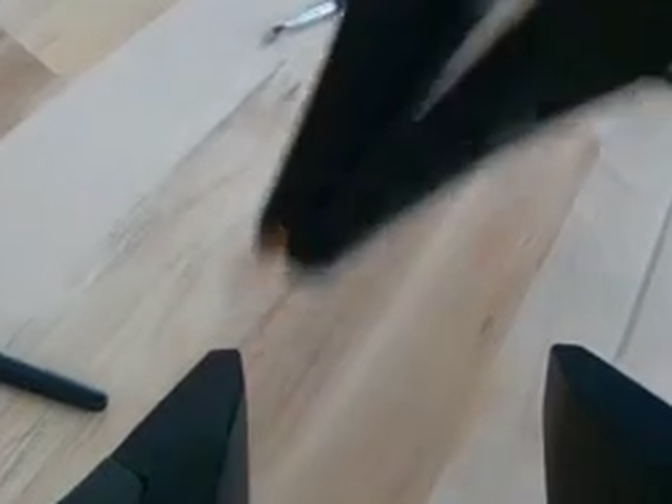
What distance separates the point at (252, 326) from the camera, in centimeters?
27.5 centimeters
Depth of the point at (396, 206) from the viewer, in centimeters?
13.8 centimeters
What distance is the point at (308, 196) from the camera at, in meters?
0.139 meters
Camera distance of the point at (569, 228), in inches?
14.5 inches
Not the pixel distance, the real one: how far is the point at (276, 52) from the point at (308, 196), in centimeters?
20.9 centimeters
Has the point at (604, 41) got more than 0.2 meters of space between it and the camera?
no
